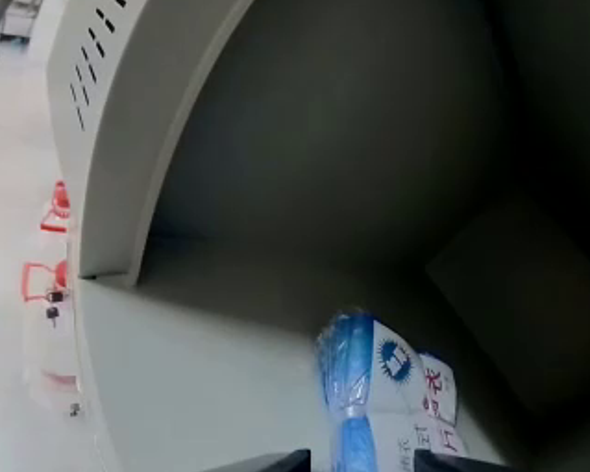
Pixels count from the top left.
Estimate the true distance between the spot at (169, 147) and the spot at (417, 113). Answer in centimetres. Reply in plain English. Best guess: 14.6 cm.
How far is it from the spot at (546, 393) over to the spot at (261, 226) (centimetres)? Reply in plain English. Roughly 39.3 cm in a straight line.
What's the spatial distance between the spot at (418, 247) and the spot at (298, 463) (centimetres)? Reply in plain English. I'd say 29.8 cm.
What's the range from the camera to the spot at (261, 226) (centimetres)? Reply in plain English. I'd say 18.6 cm.
